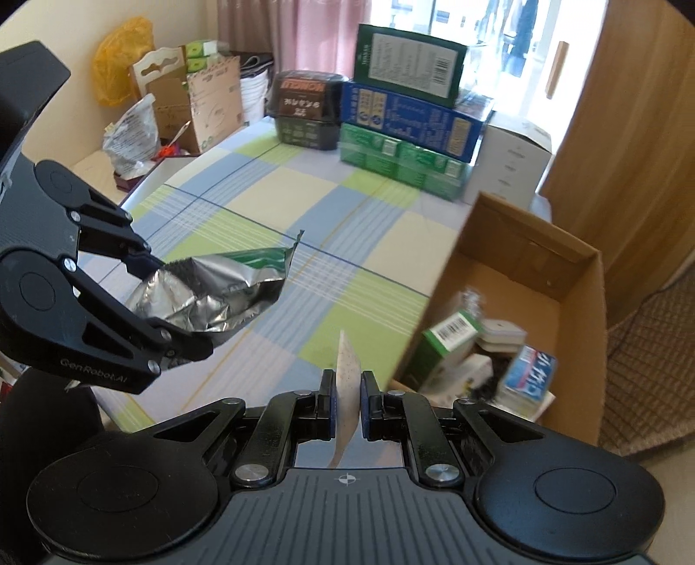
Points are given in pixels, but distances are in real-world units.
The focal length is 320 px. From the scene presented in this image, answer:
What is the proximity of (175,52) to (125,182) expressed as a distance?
76.7 centimetres

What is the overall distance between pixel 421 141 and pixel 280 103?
0.319 metres

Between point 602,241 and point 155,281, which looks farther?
point 602,241

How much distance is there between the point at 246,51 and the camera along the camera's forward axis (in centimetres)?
142.3

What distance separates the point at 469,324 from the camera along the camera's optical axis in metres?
0.302

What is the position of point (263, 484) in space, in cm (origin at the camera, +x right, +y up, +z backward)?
(-1.5, -3.4, -5.3)

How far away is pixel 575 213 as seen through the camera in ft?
2.121

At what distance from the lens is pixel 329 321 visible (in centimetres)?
43.9

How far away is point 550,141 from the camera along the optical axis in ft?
1.557

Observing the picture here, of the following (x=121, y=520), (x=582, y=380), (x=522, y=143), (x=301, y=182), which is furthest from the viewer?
(x=301, y=182)

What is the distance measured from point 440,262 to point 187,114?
1.178 metres

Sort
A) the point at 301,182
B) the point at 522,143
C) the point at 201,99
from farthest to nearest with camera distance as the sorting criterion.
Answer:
the point at 201,99 > the point at 301,182 > the point at 522,143

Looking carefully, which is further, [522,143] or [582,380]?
[522,143]

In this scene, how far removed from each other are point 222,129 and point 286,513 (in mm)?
1582

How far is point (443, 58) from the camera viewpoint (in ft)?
1.356

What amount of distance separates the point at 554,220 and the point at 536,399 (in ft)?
1.956

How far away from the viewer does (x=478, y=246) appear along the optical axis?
0.494m

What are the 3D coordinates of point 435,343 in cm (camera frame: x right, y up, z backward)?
(8.4, -3.9, -28.6)

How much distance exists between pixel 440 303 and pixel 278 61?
5.337 feet

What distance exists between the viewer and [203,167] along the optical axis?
65.2 cm

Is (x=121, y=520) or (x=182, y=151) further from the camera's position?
(x=182, y=151)

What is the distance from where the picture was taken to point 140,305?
0.120 metres

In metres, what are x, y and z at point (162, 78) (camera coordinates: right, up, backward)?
(-0.798, 0.981, -1.033)
